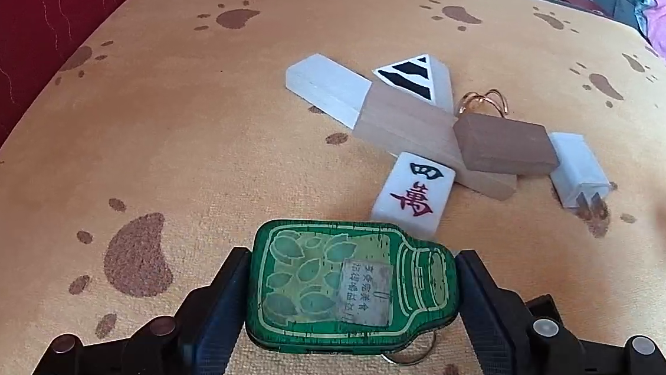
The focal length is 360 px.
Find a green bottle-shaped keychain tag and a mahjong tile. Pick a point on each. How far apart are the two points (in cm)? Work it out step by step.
Green bottle-shaped keychain tag: at (346, 302), depth ≈ 9.9 cm
Mahjong tile: at (414, 193), depth ≈ 15.8 cm
Difference in the image plane ≈ 3.9 cm
Depth difference = 15.8 − 9.9 = 5.9 cm
Total distance = √(difference in the image plane² + depth difference²) = √(3.9² + 5.9²) = 7.1 cm
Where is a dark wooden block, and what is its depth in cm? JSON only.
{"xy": [505, 146], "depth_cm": 17.1}
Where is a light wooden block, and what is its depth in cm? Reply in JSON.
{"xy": [411, 128], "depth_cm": 17.4}
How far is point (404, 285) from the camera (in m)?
0.103
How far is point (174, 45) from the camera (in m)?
0.265
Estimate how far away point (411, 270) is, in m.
0.106
